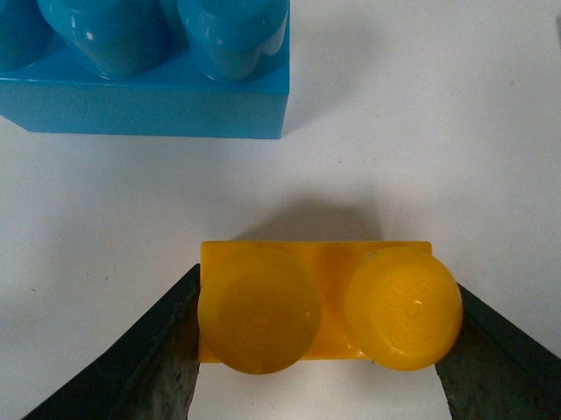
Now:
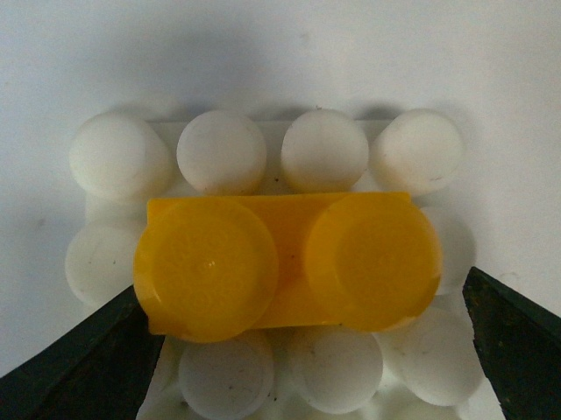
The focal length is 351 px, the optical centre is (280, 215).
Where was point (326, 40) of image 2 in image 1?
out of view
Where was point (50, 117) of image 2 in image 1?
[509, 15]
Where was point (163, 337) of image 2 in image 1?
on the gripper
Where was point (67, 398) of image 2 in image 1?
on the gripper
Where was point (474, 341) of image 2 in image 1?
on the gripper
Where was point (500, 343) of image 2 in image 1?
on the gripper
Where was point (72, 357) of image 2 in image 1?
on the gripper
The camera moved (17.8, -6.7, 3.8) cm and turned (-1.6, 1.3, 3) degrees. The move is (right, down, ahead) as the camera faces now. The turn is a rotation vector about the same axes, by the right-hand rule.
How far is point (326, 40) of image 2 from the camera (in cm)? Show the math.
In image 1: out of view, so can't triangulate
Estimated depth ≈ 13.4 cm
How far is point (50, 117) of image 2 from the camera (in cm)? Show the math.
In image 1: (509, 15)
Lens distortion: small
Corrected for the turn = (509, 15) rotated by (1.6, -1.3, -3) degrees = (491, -7)
Shift in x = 491 - 50 = 441 px
Pixels from centre = 491 - 280 = 211 px
Depth = (focal length × move right - pixels from centre × move ahead) / shift = (351 × 17.8 - 211 × 3.8) / 441 = (6247.8 - 801.8) / 441 = 5446 / 441 = 12.3 cm
